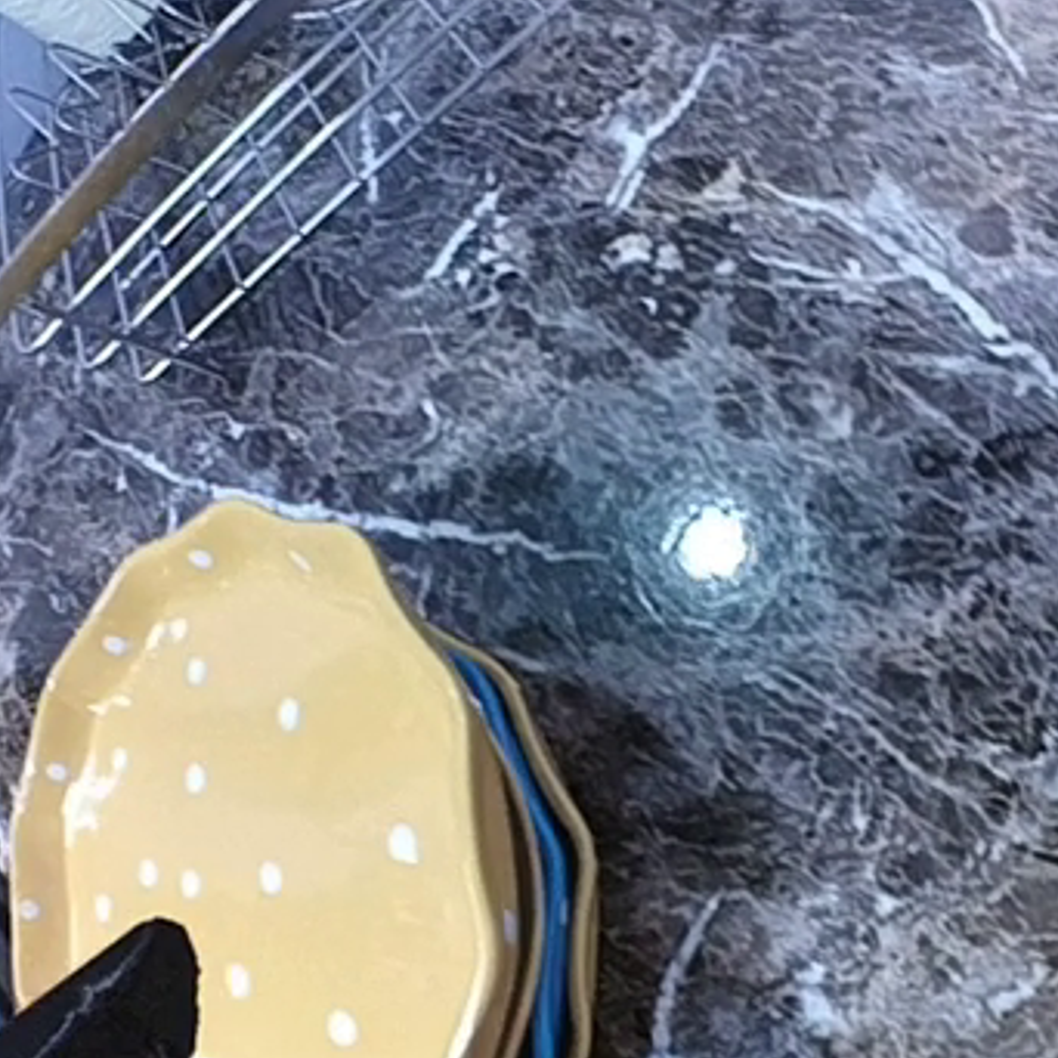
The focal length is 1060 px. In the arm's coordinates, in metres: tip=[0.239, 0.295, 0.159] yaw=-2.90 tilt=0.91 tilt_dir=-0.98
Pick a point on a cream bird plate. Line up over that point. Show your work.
Cream bird plate: pixel (261, 771)
Spot straight below the gripper: (927, 923)
Gap right in the image: about -0.150 m
Gap up in the image: about 0.036 m
Image right, in the arm's axes = (cos(yaw), sin(yaw)) = (cos(-2.90), sin(-2.90)) = (-0.971, -0.239)
Image up, in the arm's axes = (-sin(yaw), cos(yaw)) = (0.239, -0.971)
Move = gap right * image right + gap up * image up = -0.150 * (-0.971, -0.239) + 0.036 * (0.239, -0.971) = (0.154, 0.001) m
New position = tip + move = (0.239, 0.295) + (0.154, 0.001) = (0.393, 0.296) m
Length of the move = sqrt(0.154^2 + 0.001^2) = 0.154 m
Lined up already (within 0.02 m)? 0.154 >= 0.02, so no
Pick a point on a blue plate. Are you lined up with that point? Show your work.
Blue plate: pixel (558, 867)
Spot straight below the gripper: (927, 923)
Gap right in the image: about -0.073 m
Gap up in the image: about 0.016 m
Image right, in the arm's axes = (cos(yaw), sin(yaw)) = (cos(-2.90), sin(-2.90)) = (-0.971, -0.239)
Image up, in the arm's axes = (-sin(yaw), cos(yaw)) = (0.239, -0.971)
Move = gap right * image right + gap up * image up = -0.073 * (-0.971, -0.239) + 0.016 * (0.239, -0.971) = (0.075, 0.002) m
New position = tip + move = (0.239, 0.295) + (0.075, 0.002) = (0.314, 0.297) m
Length of the move = sqrt(0.075^2 + 0.002^2) = 0.075 m
Lined up (within 0.02 m)? 0.075 >= 0.02, so no
